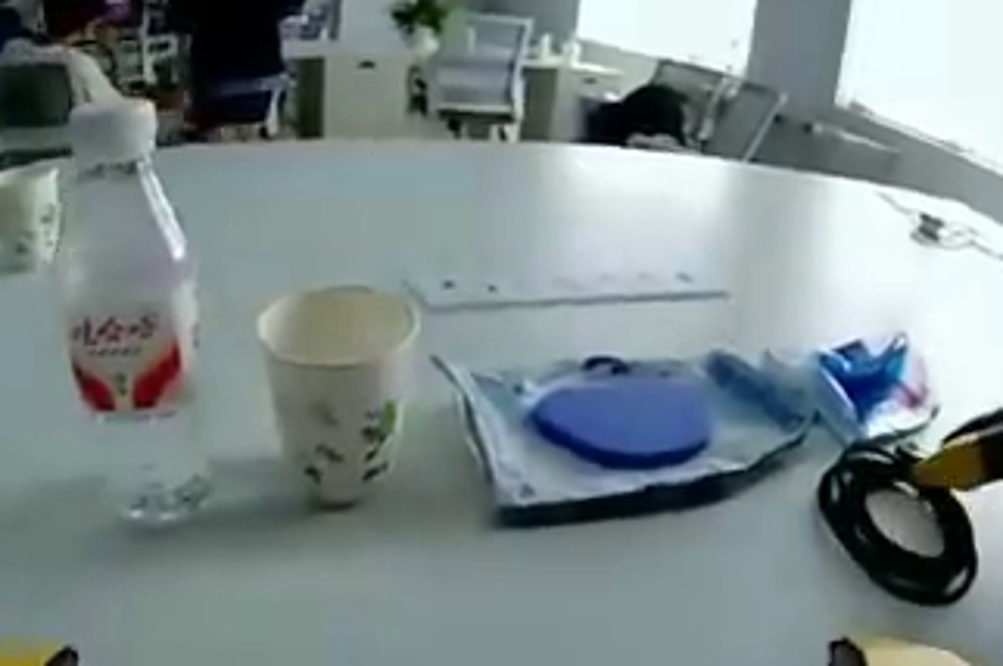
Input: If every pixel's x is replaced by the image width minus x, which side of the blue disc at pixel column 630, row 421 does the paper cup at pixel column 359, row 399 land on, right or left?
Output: Right.
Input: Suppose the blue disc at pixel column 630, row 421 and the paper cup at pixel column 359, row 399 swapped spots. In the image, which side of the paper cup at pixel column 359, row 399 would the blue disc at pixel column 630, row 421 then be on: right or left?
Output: Left.
